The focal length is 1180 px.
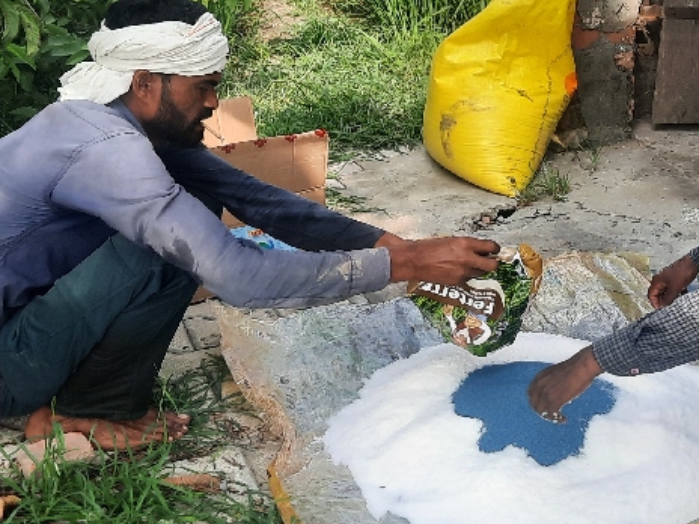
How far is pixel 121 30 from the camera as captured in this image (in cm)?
259

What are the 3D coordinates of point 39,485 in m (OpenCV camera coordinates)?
(-0.68, 0.50, 2.66)

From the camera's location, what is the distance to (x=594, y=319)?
3.28 metres

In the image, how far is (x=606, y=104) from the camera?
4.78 m

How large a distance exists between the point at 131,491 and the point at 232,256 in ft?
1.88

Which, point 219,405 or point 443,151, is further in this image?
point 443,151

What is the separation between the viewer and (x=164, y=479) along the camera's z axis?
2.68 m

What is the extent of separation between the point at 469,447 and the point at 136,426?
2.81 feet

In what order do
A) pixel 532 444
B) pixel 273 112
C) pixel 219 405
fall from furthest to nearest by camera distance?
pixel 273 112 > pixel 219 405 > pixel 532 444

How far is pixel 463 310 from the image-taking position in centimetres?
258

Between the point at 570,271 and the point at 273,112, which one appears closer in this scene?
the point at 570,271

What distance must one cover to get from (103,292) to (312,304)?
0.49 meters

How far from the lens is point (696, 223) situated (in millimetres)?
4001

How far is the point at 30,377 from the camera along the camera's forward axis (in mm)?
2784

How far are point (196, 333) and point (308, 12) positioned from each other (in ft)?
10.5

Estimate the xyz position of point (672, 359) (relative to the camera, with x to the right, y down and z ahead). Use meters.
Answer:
(0.63, 0.19, 2.23)

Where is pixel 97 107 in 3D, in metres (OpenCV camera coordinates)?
(-0.55, -0.34, 2.63)

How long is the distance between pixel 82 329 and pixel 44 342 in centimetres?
9

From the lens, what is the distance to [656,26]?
4736 mm

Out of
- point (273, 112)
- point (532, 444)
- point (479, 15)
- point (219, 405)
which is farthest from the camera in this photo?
point (273, 112)

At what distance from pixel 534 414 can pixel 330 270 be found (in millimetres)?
548

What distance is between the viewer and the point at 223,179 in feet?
10.0
